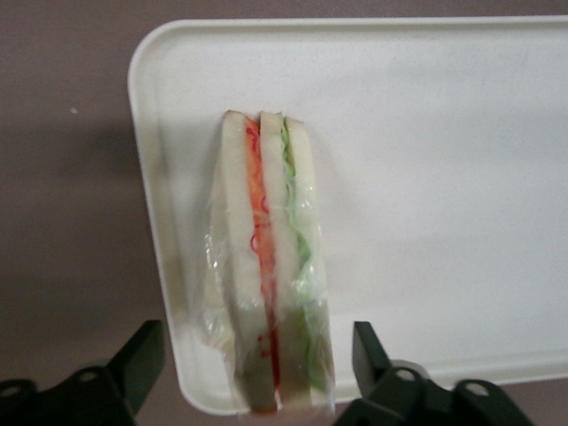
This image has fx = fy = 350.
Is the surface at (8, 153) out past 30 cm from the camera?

No.

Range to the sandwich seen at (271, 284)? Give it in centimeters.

14.4 cm.

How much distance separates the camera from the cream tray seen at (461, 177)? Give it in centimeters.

22.9 cm.

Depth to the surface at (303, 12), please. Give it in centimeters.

18.9 cm.

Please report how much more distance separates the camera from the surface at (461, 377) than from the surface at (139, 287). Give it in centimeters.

5.1 cm.

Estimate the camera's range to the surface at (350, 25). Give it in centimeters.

19.1 cm.

